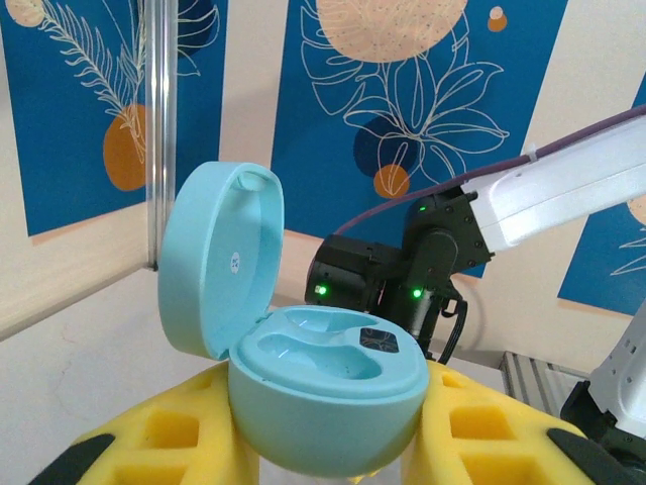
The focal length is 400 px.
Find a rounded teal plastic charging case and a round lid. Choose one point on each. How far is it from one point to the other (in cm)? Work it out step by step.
Rounded teal plastic charging case: pixel (328, 383), depth ~ 6.3 cm
Round lid: pixel (223, 236), depth ~ 8.3 cm
Gap across the image ~ 3.2 cm
Depth gap = 8.3 - 6.3 = 2.0 cm
Total distance = sqrt(gap across the image**2 + depth gap**2) = sqrt(3.2**2 + 2.0**2) = 3.8 cm
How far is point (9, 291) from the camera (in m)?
0.574
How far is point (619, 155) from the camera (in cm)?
28.8
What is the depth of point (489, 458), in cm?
5.8
